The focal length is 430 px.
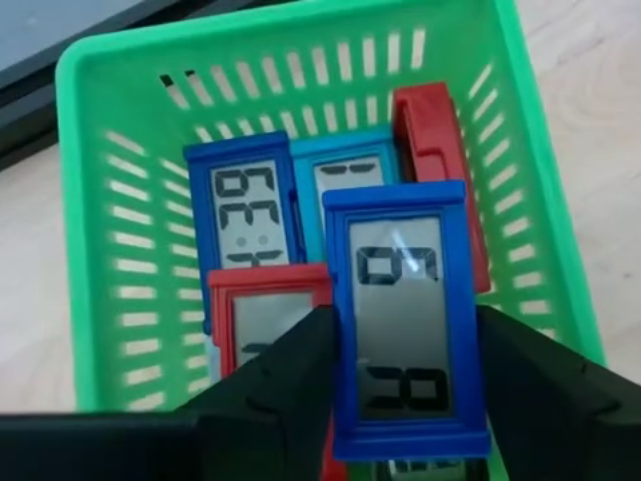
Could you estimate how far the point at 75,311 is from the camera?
10.3 cm

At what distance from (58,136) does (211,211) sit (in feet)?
0.248

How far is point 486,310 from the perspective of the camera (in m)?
0.098

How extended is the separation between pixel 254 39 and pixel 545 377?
0.101 m

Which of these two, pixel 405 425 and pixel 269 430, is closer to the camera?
pixel 269 430

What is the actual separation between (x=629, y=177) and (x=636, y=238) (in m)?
0.022

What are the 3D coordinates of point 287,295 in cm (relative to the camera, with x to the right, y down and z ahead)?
(-0.9, 1.5, 11.8)

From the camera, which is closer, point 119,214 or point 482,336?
point 482,336

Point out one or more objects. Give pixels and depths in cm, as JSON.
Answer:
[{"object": "green tray", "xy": [79, 80], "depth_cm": 11.1}, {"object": "grey display", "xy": [402, 287], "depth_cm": 9.8}]

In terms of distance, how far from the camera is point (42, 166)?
6.71 inches

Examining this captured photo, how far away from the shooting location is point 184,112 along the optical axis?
5.25 inches

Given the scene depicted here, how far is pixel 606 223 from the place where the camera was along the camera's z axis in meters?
0.142

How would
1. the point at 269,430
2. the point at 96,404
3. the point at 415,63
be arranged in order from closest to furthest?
the point at 269,430
the point at 96,404
the point at 415,63

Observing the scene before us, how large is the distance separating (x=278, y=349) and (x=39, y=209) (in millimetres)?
132

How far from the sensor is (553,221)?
9.1 centimetres

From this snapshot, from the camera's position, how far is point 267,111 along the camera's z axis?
136 mm

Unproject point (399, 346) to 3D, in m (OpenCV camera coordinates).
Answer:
(0.018, 0.024, 0.097)

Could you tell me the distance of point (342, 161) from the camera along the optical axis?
0.138 m
